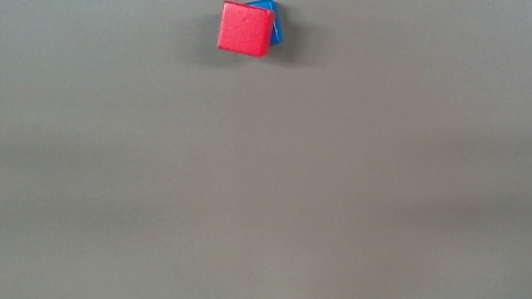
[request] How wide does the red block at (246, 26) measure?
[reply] Best guess: 5.4 centimeters.
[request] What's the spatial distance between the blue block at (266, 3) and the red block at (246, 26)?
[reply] I get 5.7 centimeters.
